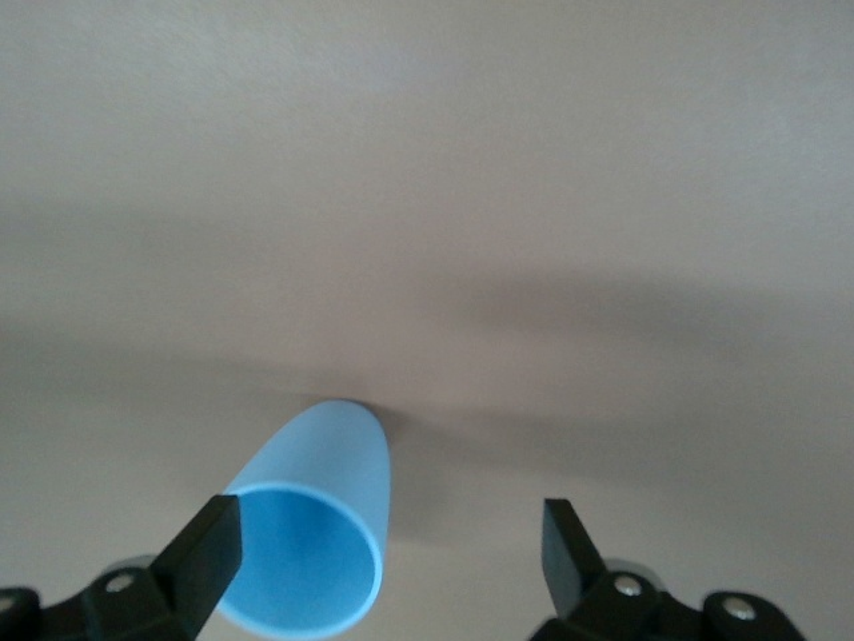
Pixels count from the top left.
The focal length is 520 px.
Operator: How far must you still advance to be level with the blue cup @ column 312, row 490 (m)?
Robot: 0.038 m.
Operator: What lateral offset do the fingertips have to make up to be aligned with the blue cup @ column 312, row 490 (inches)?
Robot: Left: 1.4 in.
